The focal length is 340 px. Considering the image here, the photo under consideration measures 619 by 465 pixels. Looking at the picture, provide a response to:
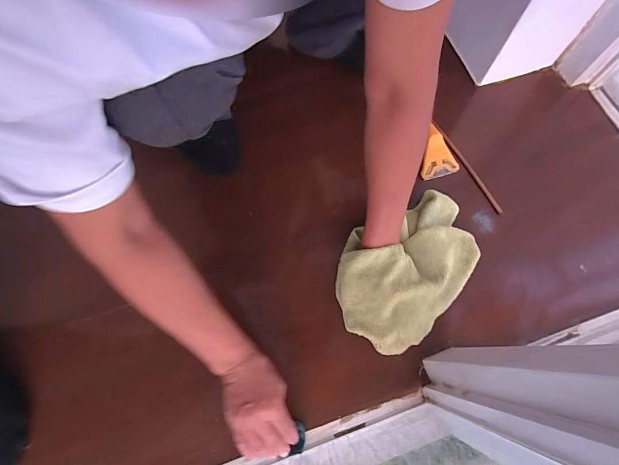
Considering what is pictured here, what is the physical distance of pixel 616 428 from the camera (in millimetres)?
207

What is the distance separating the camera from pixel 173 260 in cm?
35.9

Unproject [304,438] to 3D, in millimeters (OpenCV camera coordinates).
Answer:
(-6, 255, 414)

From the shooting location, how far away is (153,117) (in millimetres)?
259

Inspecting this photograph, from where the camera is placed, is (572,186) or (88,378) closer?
(88,378)

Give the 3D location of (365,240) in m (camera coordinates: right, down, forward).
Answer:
(0.074, 0.011, 0.448)

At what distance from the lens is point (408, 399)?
1.423 ft

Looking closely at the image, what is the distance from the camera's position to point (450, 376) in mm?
364

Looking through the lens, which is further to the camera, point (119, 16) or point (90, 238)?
point (90, 238)

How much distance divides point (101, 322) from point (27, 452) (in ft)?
0.55

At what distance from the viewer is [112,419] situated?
1.404 feet

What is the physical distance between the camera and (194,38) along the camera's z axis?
0.22 metres

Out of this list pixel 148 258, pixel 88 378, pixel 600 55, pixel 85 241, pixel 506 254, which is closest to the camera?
pixel 85 241

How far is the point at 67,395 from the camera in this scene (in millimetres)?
441

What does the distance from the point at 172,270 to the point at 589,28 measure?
0.71m

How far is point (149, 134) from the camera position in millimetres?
279

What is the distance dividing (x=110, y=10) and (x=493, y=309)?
2.760 ft

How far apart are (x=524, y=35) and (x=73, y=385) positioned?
0.90m

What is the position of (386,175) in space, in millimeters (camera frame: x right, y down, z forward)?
(90, -67, 394)

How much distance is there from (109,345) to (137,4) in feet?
1.44

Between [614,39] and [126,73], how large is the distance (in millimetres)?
689

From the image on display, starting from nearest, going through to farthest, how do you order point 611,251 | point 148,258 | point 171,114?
point 171,114, point 148,258, point 611,251

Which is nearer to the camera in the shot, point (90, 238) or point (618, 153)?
point (90, 238)
